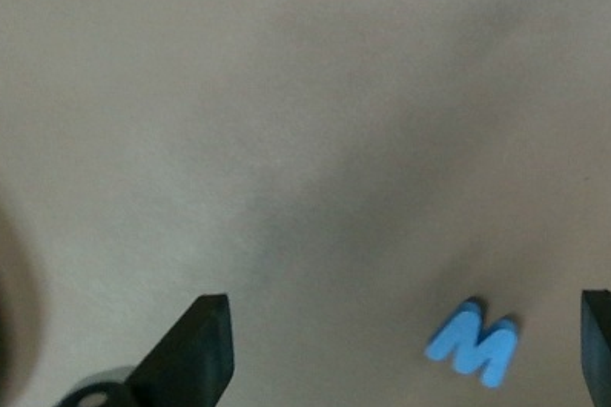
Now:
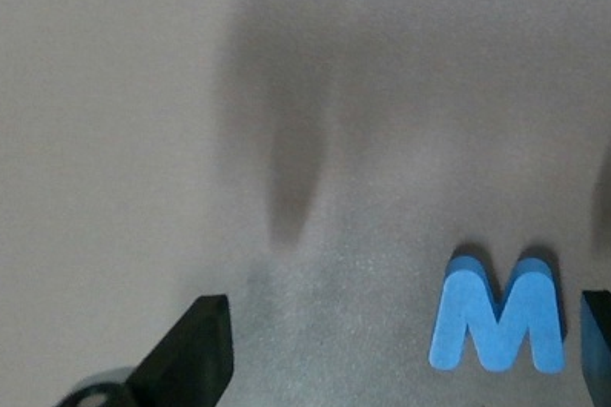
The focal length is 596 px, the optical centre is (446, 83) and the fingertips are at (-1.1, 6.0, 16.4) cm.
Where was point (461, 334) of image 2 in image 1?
[450, 343]
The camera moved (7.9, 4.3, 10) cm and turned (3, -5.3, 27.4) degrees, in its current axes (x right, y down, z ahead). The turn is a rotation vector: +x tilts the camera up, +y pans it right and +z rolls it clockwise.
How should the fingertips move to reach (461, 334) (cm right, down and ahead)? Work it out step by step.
Match in image 1: (450, 343)
Lens distortion: small
Without the rotation = (450, 343) rotated by (-3, 5.3, -27.4) degrees = (636, 338)
Parallax in x = 636 - 461 = 175 px
Pixels from centre = 636 - 446 = 190 px
Depth = (focal length × move right - pixels from centre × move ahead) / parallax = (596 × 7.9 - 190 × 10) / 175 = (4708.4 - 1900) / 175 = 2808.4 / 175 = 16.0 cm
Right of the camera = (x - centre x) × depth / focal length = (461 - 446) × 16.0 / 596 = 0.4 cm
Down from the camera = (y - centre y) × depth / focal length = (334 - 83) × 16.0 / 596 = 6.7 cm
From the fingertips = (right, down, depth) - fingertips = (0.4, 6.7, 16.0) - (-1.1, 6.0, 16.4) = (1.5, 0.7, -0.4) cm
Between the fingers? yes
